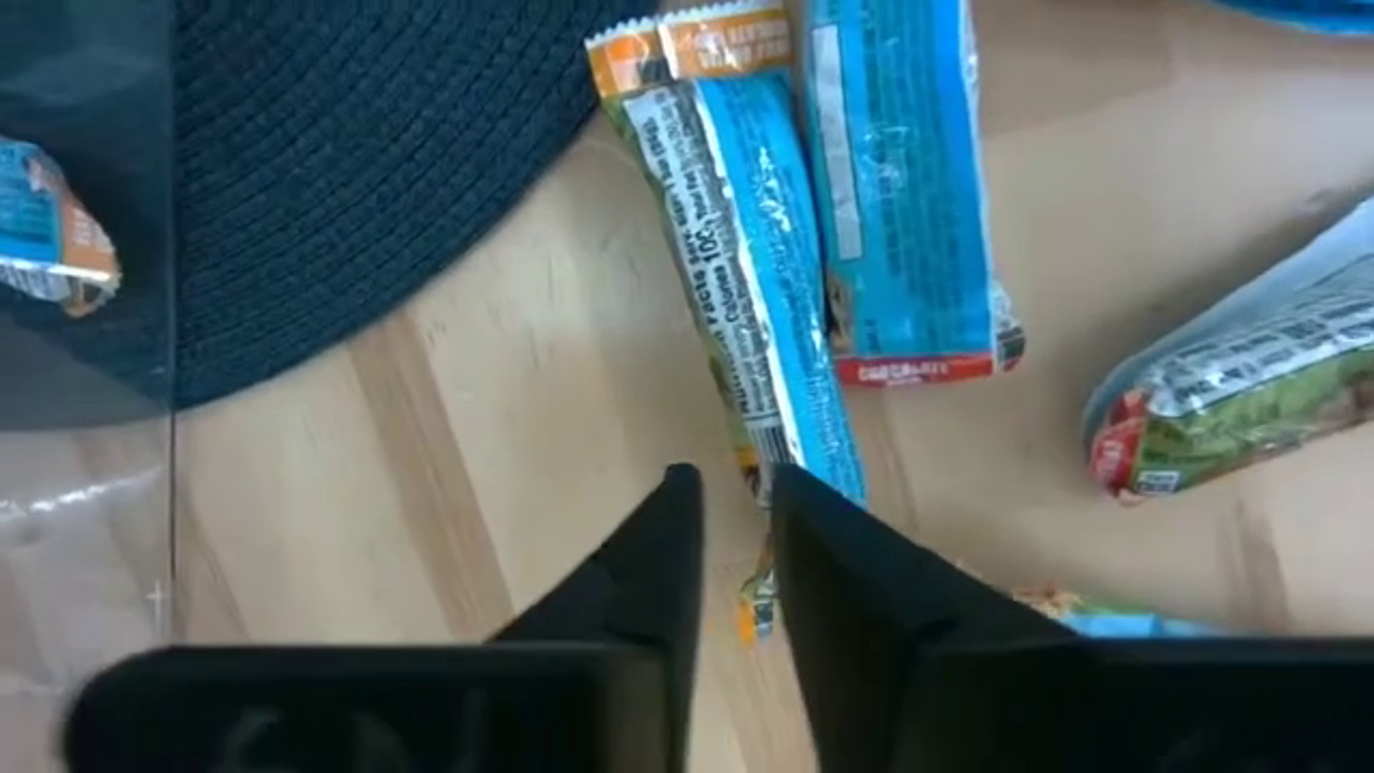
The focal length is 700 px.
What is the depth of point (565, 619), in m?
0.061
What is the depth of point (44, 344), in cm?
17.0
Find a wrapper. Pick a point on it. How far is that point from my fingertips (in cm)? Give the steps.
Where the fingertips would meet: at (751, 504), depth ~ 10.9 cm
Wrapper: at (924, 321), depth ~ 14.1 cm
Forward = object depth - fingertip depth = 14.1 - 10.9 = 3.2 cm
Right of the fingertips ~ 3.8 cm
Down from the fingertips ~ -3.1 cm
Distance = sqrt(forward**2 + right**2 + down**2) = sqrt(3.2**2 + 3.8**2 + (-3.1)**2) = 5.9 cm
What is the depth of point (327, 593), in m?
0.176
